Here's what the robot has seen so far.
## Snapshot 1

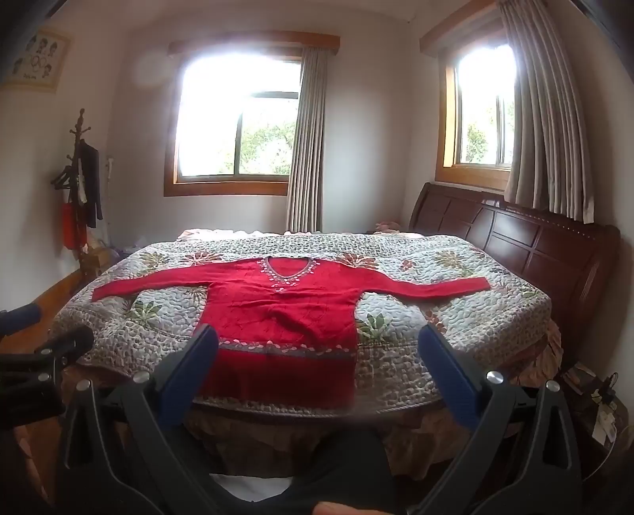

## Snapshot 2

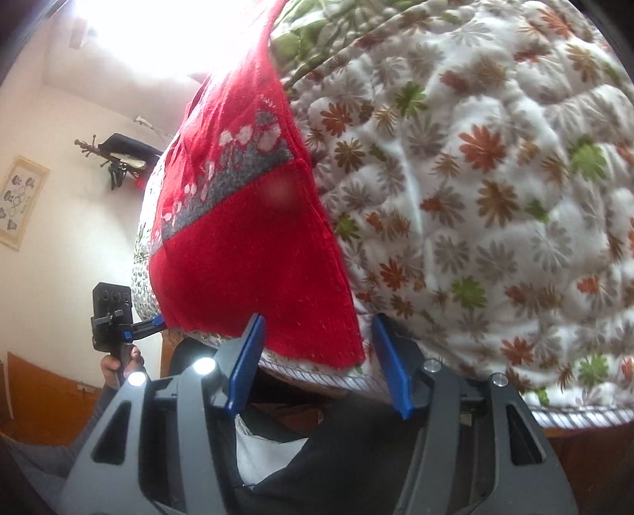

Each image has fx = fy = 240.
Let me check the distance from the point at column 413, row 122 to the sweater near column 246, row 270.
0.4ft
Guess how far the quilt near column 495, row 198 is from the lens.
0.2ft
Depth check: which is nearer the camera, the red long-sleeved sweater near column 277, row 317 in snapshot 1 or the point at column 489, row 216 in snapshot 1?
the red long-sleeved sweater near column 277, row 317 in snapshot 1
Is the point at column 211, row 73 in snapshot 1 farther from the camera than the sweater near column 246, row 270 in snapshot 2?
yep
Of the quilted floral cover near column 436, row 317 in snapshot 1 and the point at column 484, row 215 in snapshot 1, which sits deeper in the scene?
the point at column 484, row 215 in snapshot 1
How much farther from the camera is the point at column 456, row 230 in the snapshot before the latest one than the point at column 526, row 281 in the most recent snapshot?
4.9ft
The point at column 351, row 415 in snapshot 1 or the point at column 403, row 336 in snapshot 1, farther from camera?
the point at column 403, row 336 in snapshot 1
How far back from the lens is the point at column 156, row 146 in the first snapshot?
6.7ft
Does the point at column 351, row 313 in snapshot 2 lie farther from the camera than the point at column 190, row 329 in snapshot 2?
nope
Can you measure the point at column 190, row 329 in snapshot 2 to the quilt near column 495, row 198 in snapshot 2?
1.0ft
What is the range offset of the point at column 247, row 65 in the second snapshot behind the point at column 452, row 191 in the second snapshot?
0.1ft
